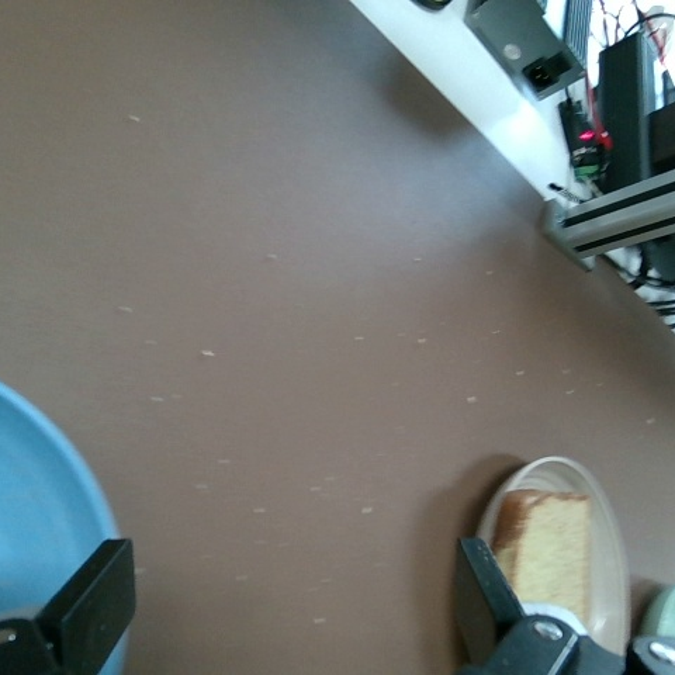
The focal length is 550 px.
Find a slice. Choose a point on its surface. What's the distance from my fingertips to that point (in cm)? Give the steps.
Where the fingertips would meet: pixel (296, 549), depth: about 16.4 cm
Slice: pixel (540, 542), depth: about 35.5 cm
Ahead = object depth - fingertip depth = 35.5 - 16.4 = 19.1 cm
Right of the fingertips: about 14.8 cm
Down from the fingertips: about 6.8 cm
Straight-line distance = sqrt(ahead^2 + right^2 + down^2) = sqrt(19.1^2 + 14.8^2 + 6.8^2) = 25.1 cm
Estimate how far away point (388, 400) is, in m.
0.345
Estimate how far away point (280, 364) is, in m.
0.296
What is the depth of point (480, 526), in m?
0.362
